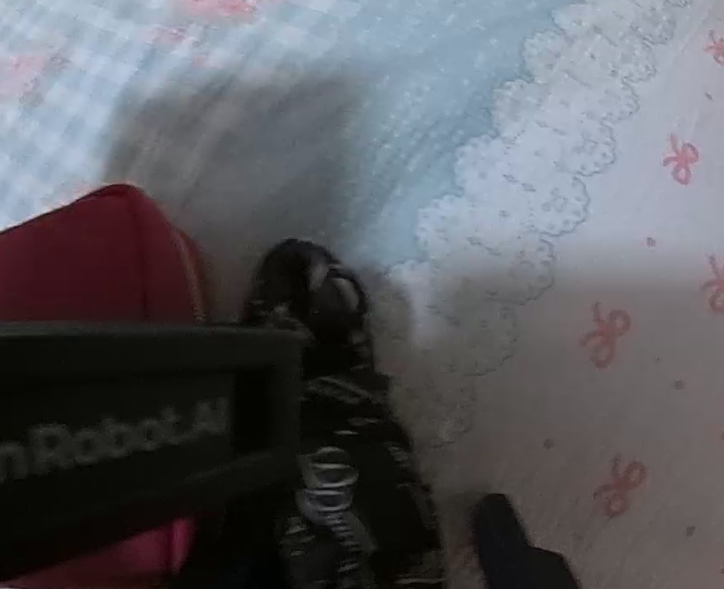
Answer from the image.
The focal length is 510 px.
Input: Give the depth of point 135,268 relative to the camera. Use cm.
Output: 9.7
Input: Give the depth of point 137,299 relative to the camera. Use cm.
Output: 9.6
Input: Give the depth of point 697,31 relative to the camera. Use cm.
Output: 12.6
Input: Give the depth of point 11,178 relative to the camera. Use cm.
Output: 15.2
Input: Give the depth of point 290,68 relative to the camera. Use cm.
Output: 14.3
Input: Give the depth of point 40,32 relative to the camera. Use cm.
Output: 17.3
